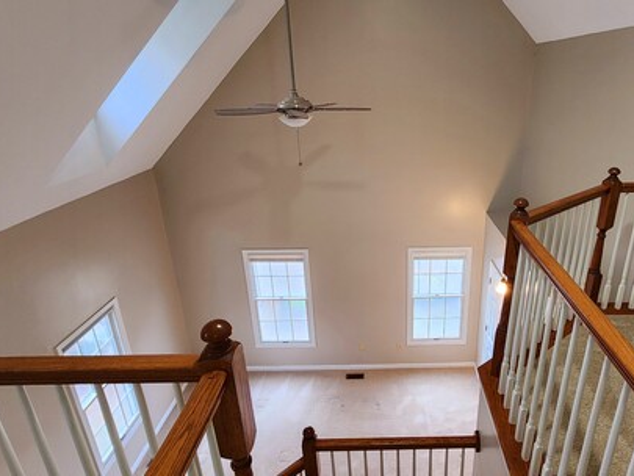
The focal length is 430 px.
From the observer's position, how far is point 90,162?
4.26 m

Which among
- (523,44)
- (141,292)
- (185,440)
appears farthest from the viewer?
(141,292)

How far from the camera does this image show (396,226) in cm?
576

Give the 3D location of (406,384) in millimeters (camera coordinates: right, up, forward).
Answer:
(1317, -2133, 6186)

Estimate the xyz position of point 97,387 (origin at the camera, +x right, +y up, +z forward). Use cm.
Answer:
(-59, -42, 133)

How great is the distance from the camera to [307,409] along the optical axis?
5.96m

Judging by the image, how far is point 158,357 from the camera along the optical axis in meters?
1.23

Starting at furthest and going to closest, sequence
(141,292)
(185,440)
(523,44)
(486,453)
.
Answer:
(141,292)
(523,44)
(486,453)
(185,440)

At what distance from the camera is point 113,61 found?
2.98 m

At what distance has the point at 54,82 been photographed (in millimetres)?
2707

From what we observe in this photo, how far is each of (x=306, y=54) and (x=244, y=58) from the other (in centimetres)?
70

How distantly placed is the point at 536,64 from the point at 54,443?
20.3 ft

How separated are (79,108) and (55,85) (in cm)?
35

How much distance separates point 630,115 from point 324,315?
15.2 feet

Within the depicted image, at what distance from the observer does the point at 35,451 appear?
405 cm

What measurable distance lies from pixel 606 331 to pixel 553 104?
396 centimetres

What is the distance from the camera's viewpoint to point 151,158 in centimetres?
556

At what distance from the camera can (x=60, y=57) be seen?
8.47 ft

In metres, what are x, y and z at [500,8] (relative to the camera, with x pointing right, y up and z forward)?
(2.10, 2.64, 4.69)

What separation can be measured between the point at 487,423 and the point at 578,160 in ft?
8.94

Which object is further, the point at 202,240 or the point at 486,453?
the point at 202,240

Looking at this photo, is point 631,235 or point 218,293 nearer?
point 631,235

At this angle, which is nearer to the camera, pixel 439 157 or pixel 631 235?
pixel 631 235
